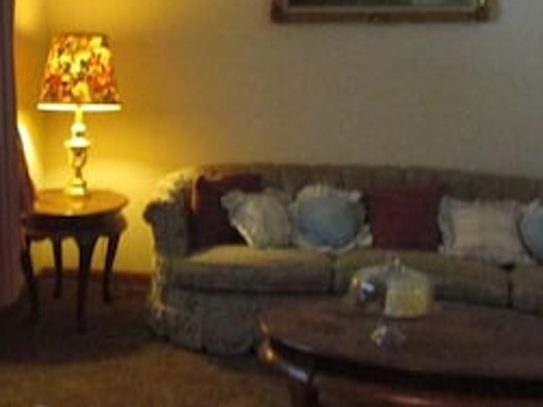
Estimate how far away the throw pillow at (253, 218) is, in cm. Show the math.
Endpoints: (223, 207), (289, 207)
True size ≈ 29.6 cm
Size in pixels = 289 - 223 = 66 px
Focal length ≈ 920 px
Depth = focal length × true size / size in pixels = 920 × 29.6 / 66 = 412.6 cm
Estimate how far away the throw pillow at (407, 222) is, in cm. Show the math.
Endpoints: (363, 196), (442, 196)
True size ≈ 35.8 cm
Size in pixels = 442 - 363 = 79 px
Depth = focal length × true size / size in pixels = 920 × 35.8 / 79 = 416.9 cm
